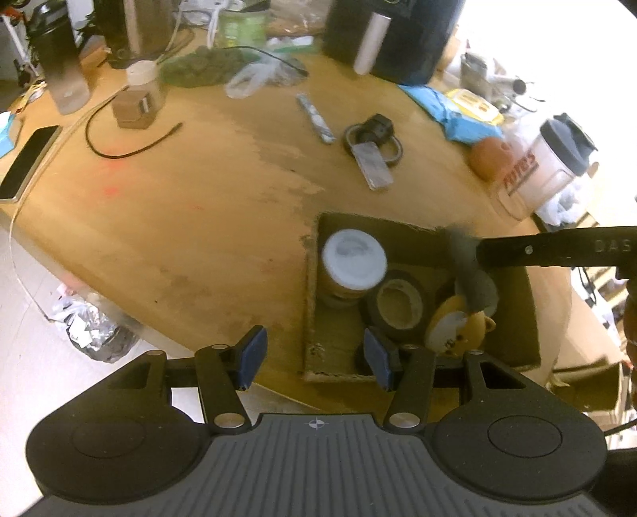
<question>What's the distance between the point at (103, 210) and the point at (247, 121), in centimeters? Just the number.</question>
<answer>23.1</answer>
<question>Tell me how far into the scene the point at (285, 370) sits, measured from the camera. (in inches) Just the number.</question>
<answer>10.0</answer>
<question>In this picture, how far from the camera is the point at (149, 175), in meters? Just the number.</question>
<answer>0.312</answer>
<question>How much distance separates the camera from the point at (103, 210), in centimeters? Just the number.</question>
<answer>28.1</answer>
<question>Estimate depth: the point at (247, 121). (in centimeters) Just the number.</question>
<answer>37.9</answer>
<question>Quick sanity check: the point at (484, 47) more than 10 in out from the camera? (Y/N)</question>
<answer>Y</answer>
